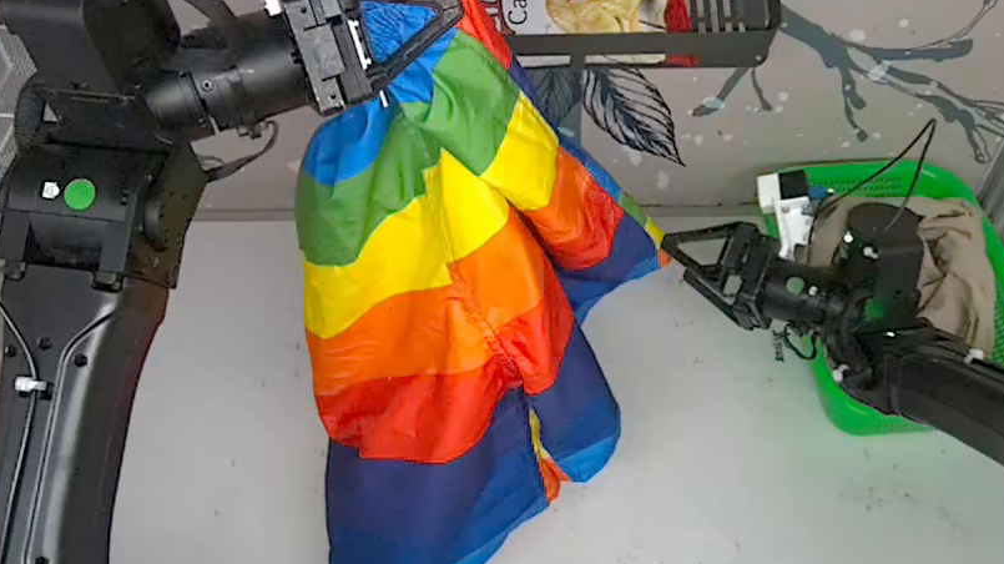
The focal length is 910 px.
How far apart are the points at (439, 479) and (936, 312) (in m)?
0.636
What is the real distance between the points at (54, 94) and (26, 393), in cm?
14.7
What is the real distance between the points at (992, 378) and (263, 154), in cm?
50.9
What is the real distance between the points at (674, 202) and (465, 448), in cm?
68.7
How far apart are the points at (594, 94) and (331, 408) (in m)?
0.587
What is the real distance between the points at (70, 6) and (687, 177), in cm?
96.4
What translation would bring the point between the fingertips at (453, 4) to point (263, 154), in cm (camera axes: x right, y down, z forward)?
-11.0, 9.0, -1.0
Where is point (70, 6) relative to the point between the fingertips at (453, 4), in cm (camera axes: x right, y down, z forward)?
-16.0, 4.5, -13.8
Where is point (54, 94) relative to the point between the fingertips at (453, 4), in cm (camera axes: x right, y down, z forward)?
-19.1, 7.3, -9.2
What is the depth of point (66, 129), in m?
0.465
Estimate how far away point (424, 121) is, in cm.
54.9
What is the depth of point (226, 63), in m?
0.483
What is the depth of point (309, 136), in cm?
65.4
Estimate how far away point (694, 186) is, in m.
1.274
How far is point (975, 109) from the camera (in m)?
1.180
